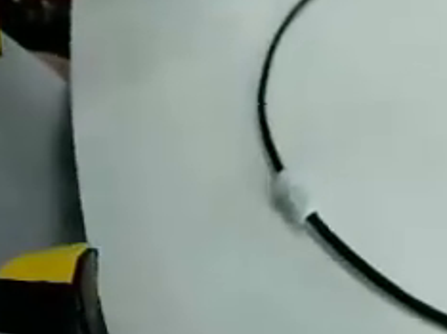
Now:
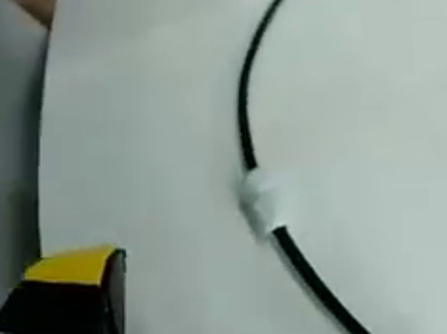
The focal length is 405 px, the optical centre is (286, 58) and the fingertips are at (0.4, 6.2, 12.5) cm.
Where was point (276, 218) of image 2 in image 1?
[307, 207]
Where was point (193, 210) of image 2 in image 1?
[233, 211]
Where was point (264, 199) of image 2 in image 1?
[295, 192]
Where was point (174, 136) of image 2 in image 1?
[206, 153]
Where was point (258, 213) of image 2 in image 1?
[292, 205]
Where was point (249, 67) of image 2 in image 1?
[264, 89]
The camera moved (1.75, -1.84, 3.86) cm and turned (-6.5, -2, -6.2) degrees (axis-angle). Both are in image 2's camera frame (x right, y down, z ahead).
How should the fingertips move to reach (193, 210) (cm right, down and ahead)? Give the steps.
In image 1: (233, 211)
Lens distortion: large, but it mostly cancels out here
With the camera's turn undone = (233, 211) rotated by (6.5, 2, 6.2) degrees = (236, 154)
Parallax in y = 154 − 210 = -56 px
Pixels from centre = 154 − 58 = 96 px
Depth = (focal length × move down − pixels from centre × move ahead) / parallax = (405 × (-1.84) − 96 × 3.86) / (-56) = (-745.2 − 370.56) / (-56) = -1115.76 / (-56) = 19.9 cm
Right of the camera ≈ -4.9 cm
Down from the camera ≈ 8.1 cm
Offset = (right, down, depth) − fingertips = (-4.9, 8.1, 19.9) − (0.4, 6.2, 12.5) = (-5.3, 1.9, 7.4) cm
Is that point where the fingertips would close? no
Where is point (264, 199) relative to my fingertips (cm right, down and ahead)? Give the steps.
In image 1: (295, 192)
Lens distortion: small
With the camera's turn undone = (295, 192) rotated by (6.5, 2, 6.2) degrees = (297, 144)
Parallax in y = 144 − 199 = -55 px
Pixels from centre = 144 − 58 = 86 px
Depth = (focal length × move down − pixels from centre × move ahead) / parallax = (405 × (-1.84) − 86 × 3.86) / (-55) = (-745.2 − 331.96) / (-55) = -1077.16 / (-55) = 19.6 cm
Right of the camera ≈ -1.1 cm
Down from the camera ≈ 7.1 cm
Offset = (right, down, depth) − fingertips = (-1.1, 7.1, 19.6) − (0.4, 6.2, 12.5) = (-1.5, 0.9, 7.1) cm
Is that point where the fingertips would close? no
